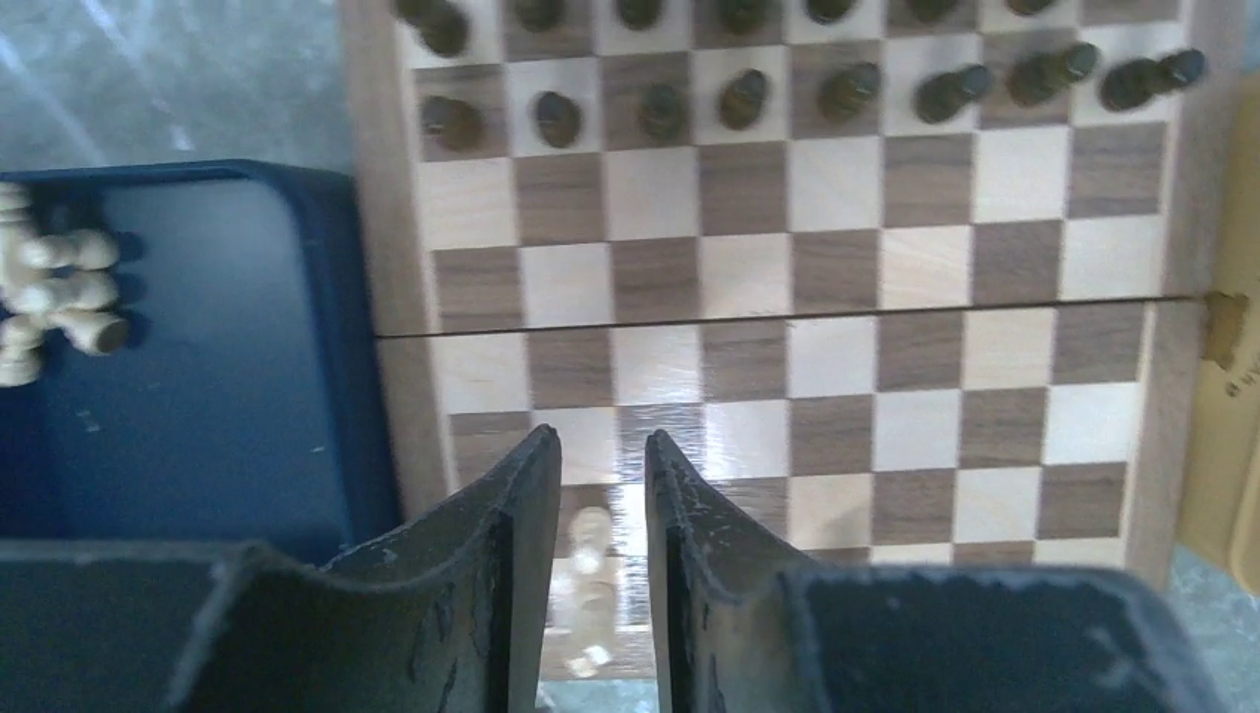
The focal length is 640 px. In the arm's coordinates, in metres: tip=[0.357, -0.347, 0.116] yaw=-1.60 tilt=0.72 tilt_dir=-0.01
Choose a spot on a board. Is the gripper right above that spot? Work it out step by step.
Board: pixel (872, 297)
Spot straight below the gripper: (615, 371)
Gap right in the image ≈ 0.088 m
Gap up in the image ≈ 0.028 m
Image right, in the arm's axes = (cos(yaw), sin(yaw)) = (cos(-1.60), sin(-1.60)) = (-0.029, -1.000)
Image up, in the arm's axes = (-sin(yaw), cos(yaw)) = (1.000, -0.029)
Move = gap right · image right + gap up · image up = 0.088 · (-0.029, -1.000) + 0.028 · (1.000, -0.029) = (0.025, -0.089) m
Goal = tip + move = (0.357, -0.347) + (0.025, -0.089) = (0.382, -0.436) m
Distance to move = √(0.025² + (-0.089)²) = 0.092 m
Lined up (within 0.02 m)? 0.092 ≥ 0.02, so no
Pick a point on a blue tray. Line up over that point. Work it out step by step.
Blue tray: pixel (202, 437)
Spot straight below the gripper: (615, 371)
Gap right in the image ≈ -0.173 m
Gap up in the image ≈ -0.035 m
Image right, in the arm's axes = (cos(yaw), sin(yaw)) = (cos(-1.60), sin(-1.60)) = (-0.029, -1.000)
Image up, in the arm's axes = (-sin(yaw), cos(yaw)) = (1.000, -0.029)
Move = gap right · image right + gap up · image up = -0.173 · (-0.029, -1.000) + (-0.035) · (1.000, -0.029) = (-0.030, 0.174) m
Goal = tip + move = (0.357, -0.347) + (-0.030, 0.174) = (0.327, -0.173) m
Distance to move = √((-0.030)² + 0.174²) = 0.177 m
Lined up before moving (within 0.02 m)? 0.177 ≥ 0.02, so no
